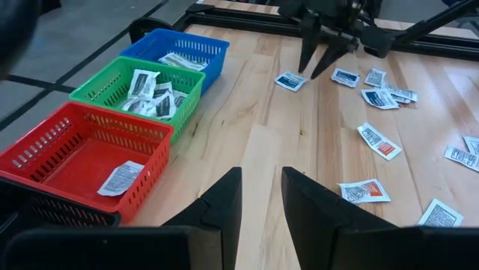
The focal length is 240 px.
Q: In the image from the wrist camera, what shift lines the gripper up on the white paper packet at (120, 180) (m)? Just the number. Count right and up as positive.
A: -0.154, -0.091
Q: Break down the path from the hand to the blue bin at (202, 49) into its three gripper-frame parts. Give it in m. Just the number. Count right and up and forward as positive.
A: -0.083, 0.056, 0.380
Q: If I wanted my jaws lined up with the small white packet at (383, 146), how far would I slide sideways (m)? Just the number. Use signs: + is right.
A: 0.193
Q: What's the depth of the small white packet at (383, 146) in this frame (m)? Just the number.
A: 0.344
Q: In this wrist-cam shot, is the green bin at (102, 92) right of the fingers?
A: No.
